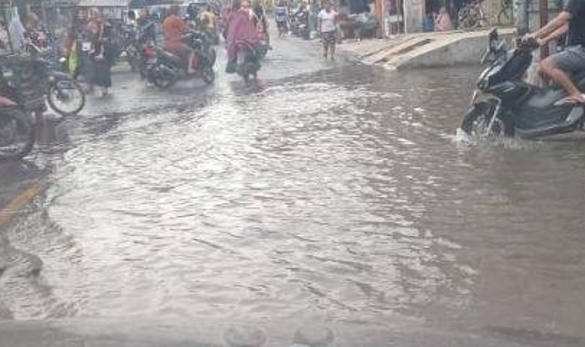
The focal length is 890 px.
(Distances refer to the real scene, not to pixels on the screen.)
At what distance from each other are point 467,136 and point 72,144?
4.68 m

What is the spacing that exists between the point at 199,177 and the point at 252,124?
3662mm

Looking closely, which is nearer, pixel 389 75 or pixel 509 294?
pixel 509 294

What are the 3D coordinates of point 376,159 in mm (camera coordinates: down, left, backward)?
(-138, -816, -8536)

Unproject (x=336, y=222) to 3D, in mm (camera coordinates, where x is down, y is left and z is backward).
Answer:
(337, -304, -6083)

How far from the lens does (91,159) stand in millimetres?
9433

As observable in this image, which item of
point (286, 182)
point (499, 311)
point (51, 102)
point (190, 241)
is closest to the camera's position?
point (499, 311)

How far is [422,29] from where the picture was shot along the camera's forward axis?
94.5 ft

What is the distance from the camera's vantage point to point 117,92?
18.2 metres

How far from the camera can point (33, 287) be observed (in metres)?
4.93

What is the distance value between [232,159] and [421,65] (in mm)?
11372

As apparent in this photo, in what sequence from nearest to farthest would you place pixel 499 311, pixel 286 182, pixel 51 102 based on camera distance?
pixel 499 311 < pixel 286 182 < pixel 51 102

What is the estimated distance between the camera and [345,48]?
91.7ft

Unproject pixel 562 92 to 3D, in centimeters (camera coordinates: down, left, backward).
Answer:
(-79, -265, -859)

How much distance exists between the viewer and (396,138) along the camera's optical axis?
9.74m

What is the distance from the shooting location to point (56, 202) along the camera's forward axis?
727 cm

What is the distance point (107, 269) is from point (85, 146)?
18.1ft

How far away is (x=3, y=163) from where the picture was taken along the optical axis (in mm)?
9382

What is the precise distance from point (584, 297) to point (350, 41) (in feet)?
91.7

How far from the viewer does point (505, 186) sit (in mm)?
6979

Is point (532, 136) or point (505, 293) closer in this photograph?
point (505, 293)

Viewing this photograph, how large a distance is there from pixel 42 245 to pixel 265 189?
206cm
